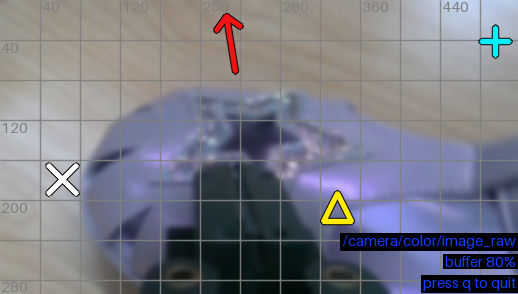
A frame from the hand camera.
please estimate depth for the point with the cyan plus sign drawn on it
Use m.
0.222
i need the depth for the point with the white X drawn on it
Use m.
0.154
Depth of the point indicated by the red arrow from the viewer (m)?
0.206
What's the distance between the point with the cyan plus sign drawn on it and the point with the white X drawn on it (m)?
0.193
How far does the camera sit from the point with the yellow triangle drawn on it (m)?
0.130
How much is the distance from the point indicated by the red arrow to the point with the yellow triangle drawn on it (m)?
0.112
